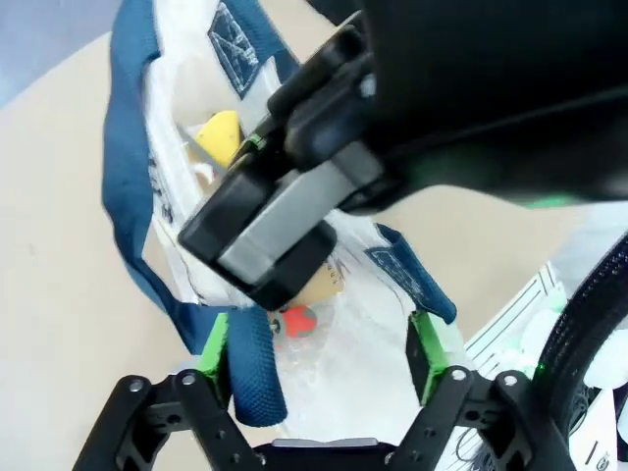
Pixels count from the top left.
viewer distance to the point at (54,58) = 1.06 m
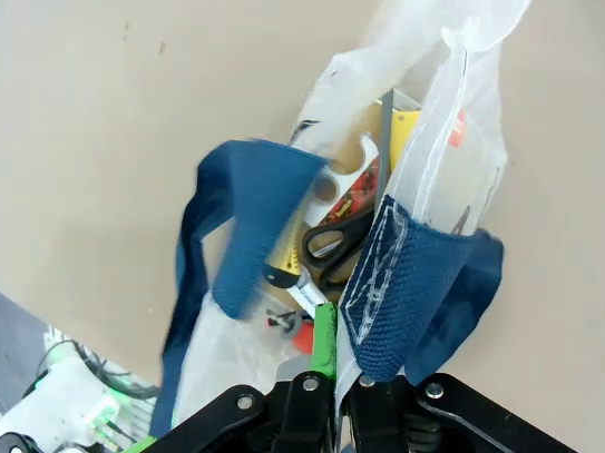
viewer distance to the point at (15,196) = 0.47 m
